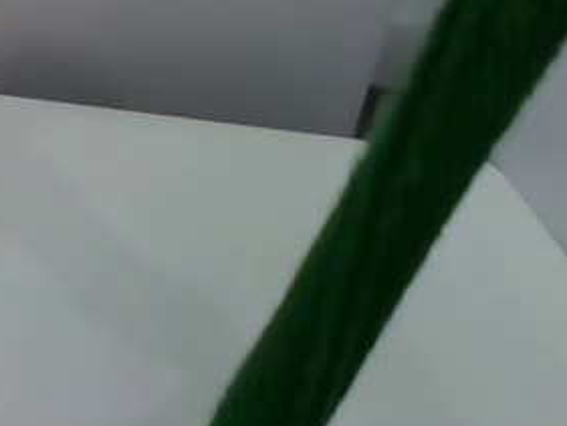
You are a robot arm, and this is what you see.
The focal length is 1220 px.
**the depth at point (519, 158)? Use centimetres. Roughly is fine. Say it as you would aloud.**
seventy-three centimetres

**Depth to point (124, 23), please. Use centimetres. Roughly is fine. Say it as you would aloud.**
seventy-three centimetres

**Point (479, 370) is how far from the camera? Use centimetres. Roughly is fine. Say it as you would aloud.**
fifty-five centimetres

